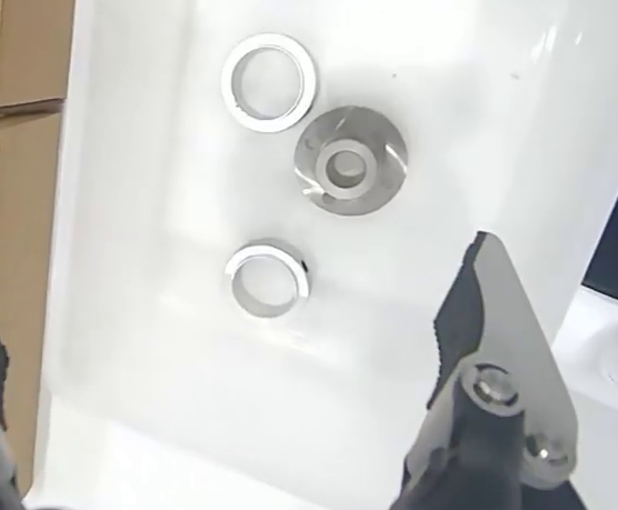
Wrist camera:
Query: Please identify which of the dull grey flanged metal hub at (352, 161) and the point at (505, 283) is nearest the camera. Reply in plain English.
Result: The point at (505, 283) is closer to the camera.
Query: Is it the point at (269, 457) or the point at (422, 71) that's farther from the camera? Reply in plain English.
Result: The point at (269, 457) sits farther back.
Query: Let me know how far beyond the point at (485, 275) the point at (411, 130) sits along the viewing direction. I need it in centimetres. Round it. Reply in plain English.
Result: Roughly 16 cm farther from the camera.
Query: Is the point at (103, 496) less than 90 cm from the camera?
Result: yes
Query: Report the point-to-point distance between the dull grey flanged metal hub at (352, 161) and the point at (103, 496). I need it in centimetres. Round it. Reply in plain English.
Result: It's about 32 cm.
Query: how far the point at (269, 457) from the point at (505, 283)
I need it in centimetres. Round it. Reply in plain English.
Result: Just about 29 cm.
